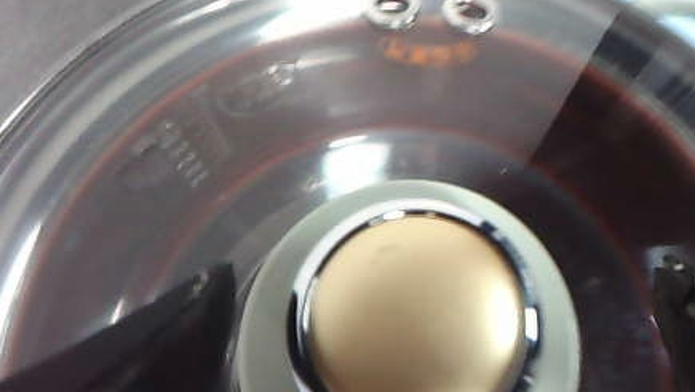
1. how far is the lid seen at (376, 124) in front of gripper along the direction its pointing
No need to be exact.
Looks like 0.12 m.
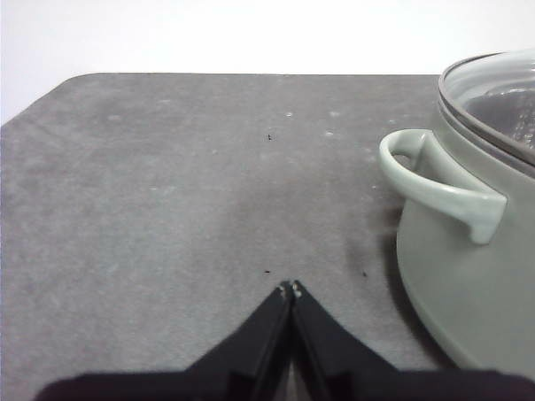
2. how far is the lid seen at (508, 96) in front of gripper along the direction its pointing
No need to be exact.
Looks like 0.18 m.
